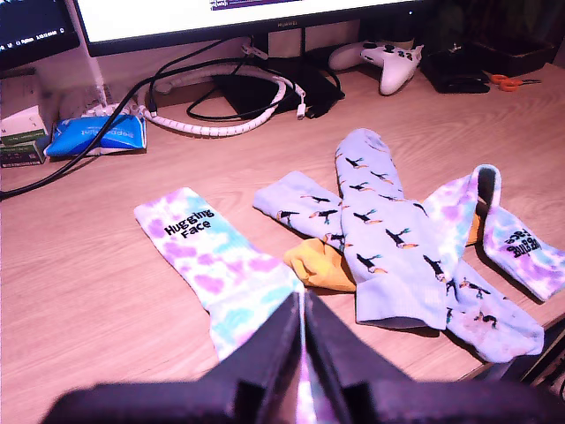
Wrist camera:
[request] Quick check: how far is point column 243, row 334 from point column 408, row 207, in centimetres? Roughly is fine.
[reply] 19 centimetres
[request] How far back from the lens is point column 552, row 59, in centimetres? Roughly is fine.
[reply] 75 centimetres from the camera.
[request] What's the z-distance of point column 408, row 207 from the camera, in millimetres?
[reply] The depth is 379 millimetres.
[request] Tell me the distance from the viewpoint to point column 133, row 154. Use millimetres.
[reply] I'd estimate 524 millimetres.
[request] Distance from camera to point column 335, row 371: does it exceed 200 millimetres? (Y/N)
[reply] N
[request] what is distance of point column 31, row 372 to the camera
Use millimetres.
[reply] Around 303 millimetres.
